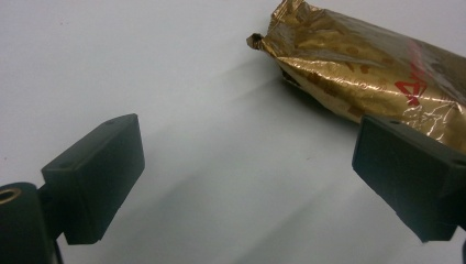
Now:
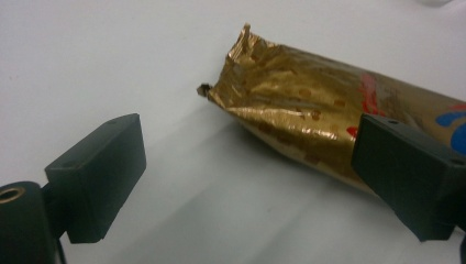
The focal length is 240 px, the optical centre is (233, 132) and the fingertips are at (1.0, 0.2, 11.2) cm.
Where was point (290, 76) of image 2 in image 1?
[337, 35]
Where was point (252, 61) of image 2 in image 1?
[296, 21]
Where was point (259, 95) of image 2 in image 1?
[307, 49]
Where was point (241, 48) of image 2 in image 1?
[285, 9]
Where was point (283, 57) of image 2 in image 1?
[327, 20]
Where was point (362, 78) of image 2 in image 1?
[407, 44]
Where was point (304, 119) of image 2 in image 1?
[354, 71]
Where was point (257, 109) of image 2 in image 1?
[308, 60]
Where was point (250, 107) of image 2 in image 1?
[300, 57]
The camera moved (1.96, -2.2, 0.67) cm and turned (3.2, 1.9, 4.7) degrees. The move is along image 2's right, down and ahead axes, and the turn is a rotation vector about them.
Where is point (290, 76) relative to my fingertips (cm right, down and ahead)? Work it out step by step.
In image 1: (337, 35)
Lens distortion: small
With the camera's turn undone = (337, 35) rotated by (-3.2, -1.9, -4.7) degrees = (318, 44)
Parallax in y = 44 - 76 = -32 px
Pixels from centre = 44 - 132 = -88 px
Depth = (focal length · move down - pixels from centre · move ahead) / parallax = (240 · (-2.2) - (-88) · 0.67) / (-32) = (-528 - (-58.96)) / (-32) = -469.04 / (-32) = 14.7 cm
Right of the camera = (x - centre x) · depth / focal length = (290 - 233) · 14.7 / 240 = 3.5 cm
Down from the camera = (y - centre y) · depth / focal length = (76 - 132) · 14.7 / 240 = -3.4 cm
From the fingertips = (right, down, depth) - fingertips = (3.5, -3.4, 14.7) - (1.0, 0.2, 11.2) = (2.5, -3.6, 3.5) cm
Is that point where the fingertips would close? no
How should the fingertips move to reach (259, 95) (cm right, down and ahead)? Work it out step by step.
In image 1: (307, 49)
Lens distortion: small
With the camera's turn undone = (307, 49) rotated by (-3.2, -1.9, -4.7) degrees = (291, 59)
Parallax in y = 59 - 95 = -36 px
Pixels from centre = 59 - 132 = -73 px
Depth = (focal length · move down - pixels from centre · move ahead) / parallax = (240 · (-2.2) - (-73) · 0.67) / (-36) = (-528 - (-48.91)) / (-36) = -479.09 / (-36) = 13.3 cm
Right of the camera = (x - centre x) · depth / focal length = (259 - 233) · 13.3 / 240 = 1.4 cm
Down from the camera = (y - centre y) · depth / focal length = (95 - 132) · 13.3 / 240 = -2.1 cm
From the fingertips = (right, down, depth) - fingertips = (1.4, -2.1, 13.3) - (1.0, 0.2, 11.2) = (0.4, -2.3, 2.1) cm
Is that point where the fingertips would close? no
